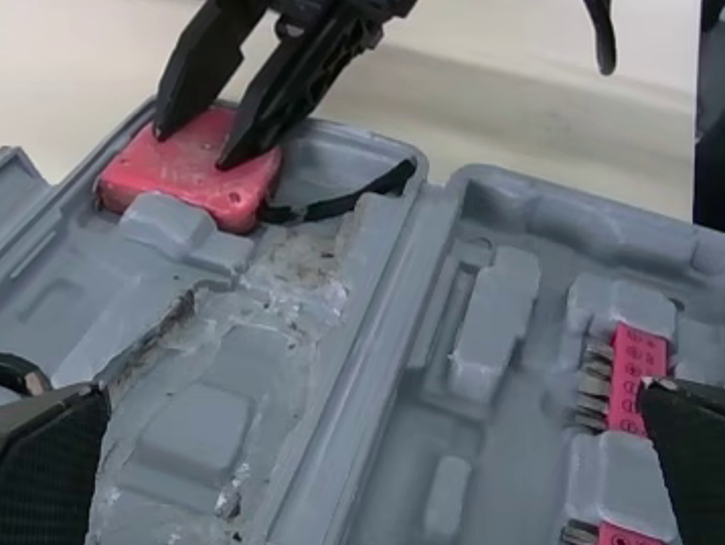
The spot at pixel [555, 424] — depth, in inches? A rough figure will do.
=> 9
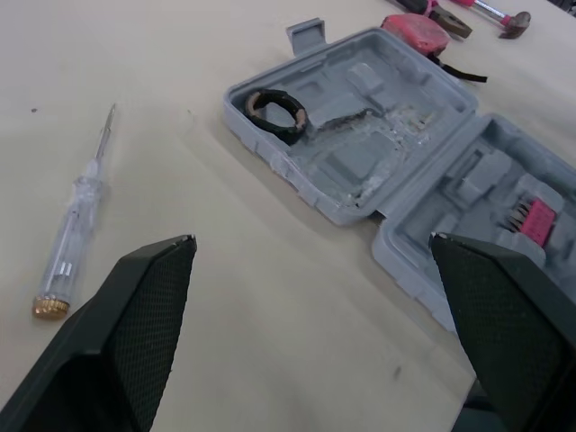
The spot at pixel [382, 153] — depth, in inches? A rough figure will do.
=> 10
